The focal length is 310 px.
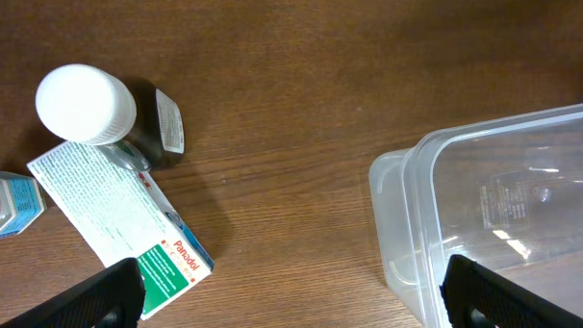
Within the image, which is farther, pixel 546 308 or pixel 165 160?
pixel 165 160

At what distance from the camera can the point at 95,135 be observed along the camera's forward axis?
12.2 cm

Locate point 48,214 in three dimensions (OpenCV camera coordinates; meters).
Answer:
(-0.171, 0.036, 0.220)

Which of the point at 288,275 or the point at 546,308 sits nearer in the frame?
the point at 546,308

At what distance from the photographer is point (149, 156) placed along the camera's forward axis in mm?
172

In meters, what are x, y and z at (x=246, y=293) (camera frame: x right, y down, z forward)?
(-0.033, 0.097, 0.234)

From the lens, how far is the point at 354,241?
0.243 meters

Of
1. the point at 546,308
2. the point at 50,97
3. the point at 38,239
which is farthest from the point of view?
the point at 38,239

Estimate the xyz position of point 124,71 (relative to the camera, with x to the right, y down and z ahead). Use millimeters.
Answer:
(-121, -67, 228)

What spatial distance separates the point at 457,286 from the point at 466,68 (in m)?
0.225

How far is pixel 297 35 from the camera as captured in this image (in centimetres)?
24.1

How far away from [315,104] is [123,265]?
7.23 inches

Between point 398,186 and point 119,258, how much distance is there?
176 mm

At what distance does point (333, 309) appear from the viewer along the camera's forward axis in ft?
0.789

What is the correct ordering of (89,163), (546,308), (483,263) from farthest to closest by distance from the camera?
(483,263), (89,163), (546,308)

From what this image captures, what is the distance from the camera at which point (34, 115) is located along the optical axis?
221mm

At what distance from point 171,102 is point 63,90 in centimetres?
9.0

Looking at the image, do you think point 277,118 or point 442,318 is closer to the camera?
point 442,318

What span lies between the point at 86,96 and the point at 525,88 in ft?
1.034

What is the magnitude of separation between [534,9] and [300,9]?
0.670 feet

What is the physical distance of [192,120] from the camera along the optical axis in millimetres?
232

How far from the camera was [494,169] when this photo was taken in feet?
0.836

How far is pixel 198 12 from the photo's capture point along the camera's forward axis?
23.4 centimetres
